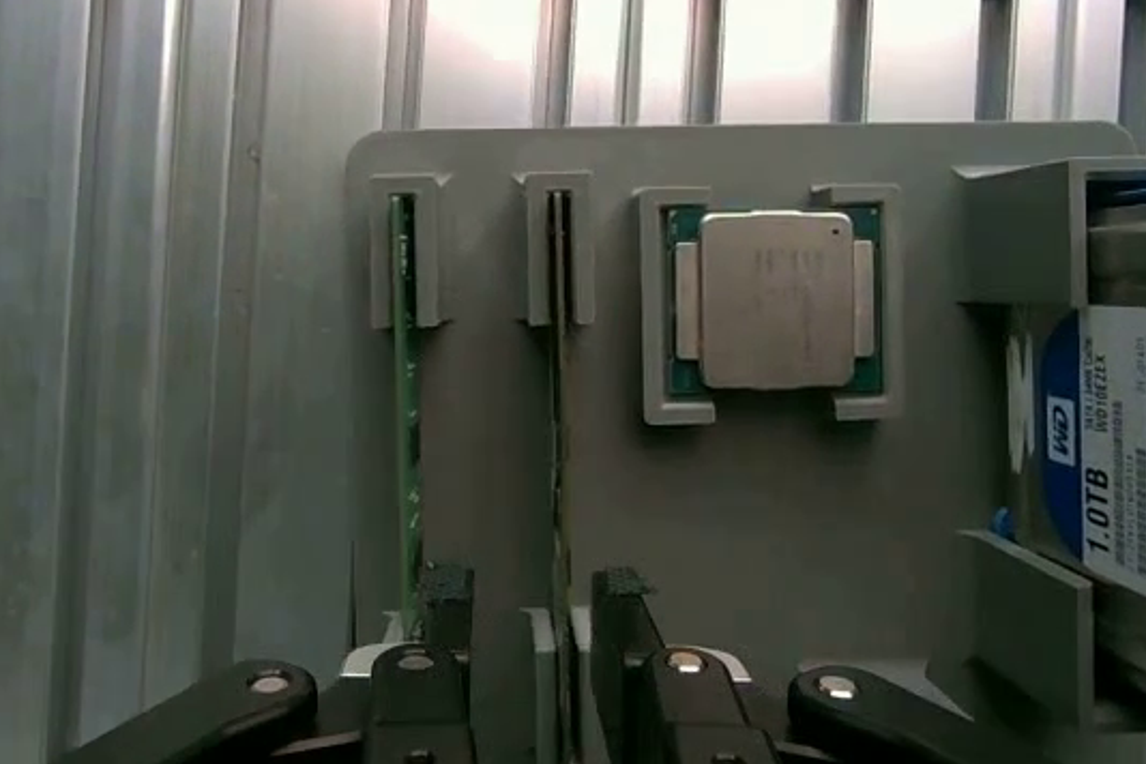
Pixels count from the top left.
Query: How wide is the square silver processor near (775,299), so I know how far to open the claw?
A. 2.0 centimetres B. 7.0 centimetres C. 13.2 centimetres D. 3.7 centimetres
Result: D
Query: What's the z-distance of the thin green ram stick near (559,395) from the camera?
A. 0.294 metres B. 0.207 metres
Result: B
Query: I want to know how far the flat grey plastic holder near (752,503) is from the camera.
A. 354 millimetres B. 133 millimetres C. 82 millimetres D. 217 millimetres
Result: D
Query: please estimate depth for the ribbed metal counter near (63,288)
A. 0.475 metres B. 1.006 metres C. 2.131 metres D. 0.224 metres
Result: D
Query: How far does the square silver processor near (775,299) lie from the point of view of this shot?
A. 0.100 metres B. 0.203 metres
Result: B
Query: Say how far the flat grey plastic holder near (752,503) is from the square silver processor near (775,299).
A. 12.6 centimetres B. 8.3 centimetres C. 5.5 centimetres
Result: C
